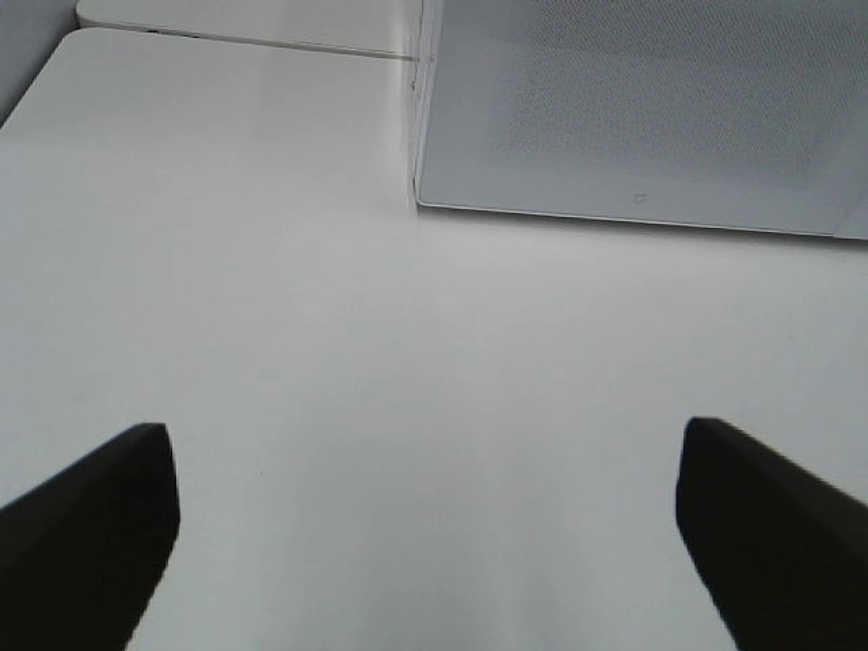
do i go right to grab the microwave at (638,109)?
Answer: Yes.
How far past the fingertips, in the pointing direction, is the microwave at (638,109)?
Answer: The microwave at (638,109): 36.7cm.
